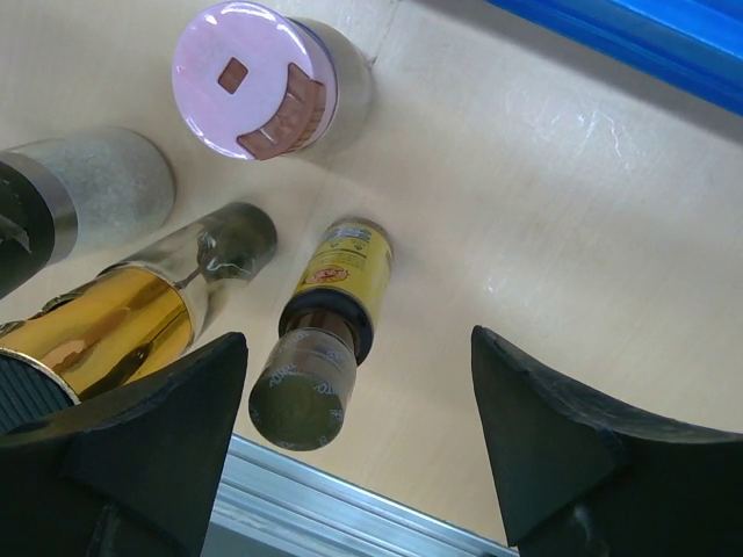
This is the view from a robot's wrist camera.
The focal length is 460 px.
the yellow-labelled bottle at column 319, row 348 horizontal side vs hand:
left
